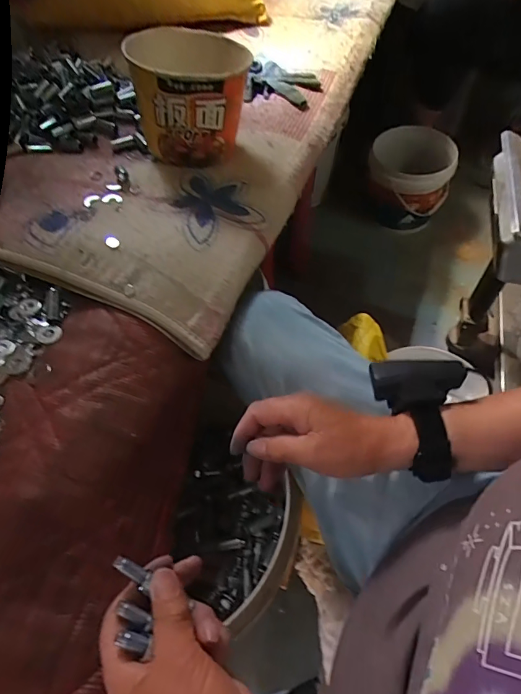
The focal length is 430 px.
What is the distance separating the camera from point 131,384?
37.7 cm

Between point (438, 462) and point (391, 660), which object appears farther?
point (438, 462)

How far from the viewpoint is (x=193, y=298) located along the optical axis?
16.40 inches

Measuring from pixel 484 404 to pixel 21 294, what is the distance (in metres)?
0.43

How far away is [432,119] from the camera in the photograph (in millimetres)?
1168

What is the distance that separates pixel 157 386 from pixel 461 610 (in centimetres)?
28.3

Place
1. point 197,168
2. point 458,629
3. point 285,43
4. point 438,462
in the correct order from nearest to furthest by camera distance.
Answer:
point 458,629
point 438,462
point 197,168
point 285,43

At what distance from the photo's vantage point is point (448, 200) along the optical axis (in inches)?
46.55

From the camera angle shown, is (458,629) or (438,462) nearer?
(458,629)

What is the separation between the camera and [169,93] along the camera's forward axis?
0.45 meters

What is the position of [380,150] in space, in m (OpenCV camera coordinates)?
(0.296, -0.483, 1.046)

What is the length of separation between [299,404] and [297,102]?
0.50m

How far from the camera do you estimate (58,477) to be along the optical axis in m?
0.33

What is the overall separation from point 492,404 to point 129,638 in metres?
0.29

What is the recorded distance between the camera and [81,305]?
415 millimetres

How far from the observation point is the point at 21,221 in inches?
17.69

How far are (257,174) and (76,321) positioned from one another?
11.07 inches

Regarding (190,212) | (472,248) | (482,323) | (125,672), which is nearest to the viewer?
(125,672)

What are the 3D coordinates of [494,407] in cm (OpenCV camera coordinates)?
(17.6, 4.6, 31.9)

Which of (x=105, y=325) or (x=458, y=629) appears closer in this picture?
(x=458, y=629)

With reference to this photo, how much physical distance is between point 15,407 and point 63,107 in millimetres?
470

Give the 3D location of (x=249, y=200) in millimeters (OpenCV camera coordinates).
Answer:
(-13, -169, 492)

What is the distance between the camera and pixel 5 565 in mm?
296
